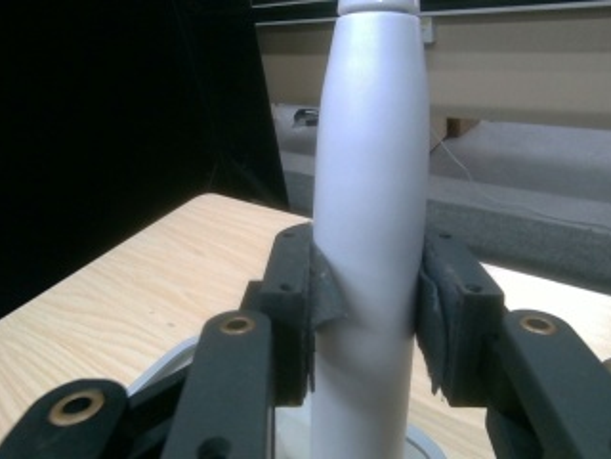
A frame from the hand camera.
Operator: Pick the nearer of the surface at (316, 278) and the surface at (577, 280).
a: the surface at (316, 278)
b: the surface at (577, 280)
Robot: a
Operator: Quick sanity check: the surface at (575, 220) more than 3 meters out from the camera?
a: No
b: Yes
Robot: a
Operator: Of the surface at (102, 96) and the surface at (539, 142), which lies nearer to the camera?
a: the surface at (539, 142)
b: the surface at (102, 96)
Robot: b
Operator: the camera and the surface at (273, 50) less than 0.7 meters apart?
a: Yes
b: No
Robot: b
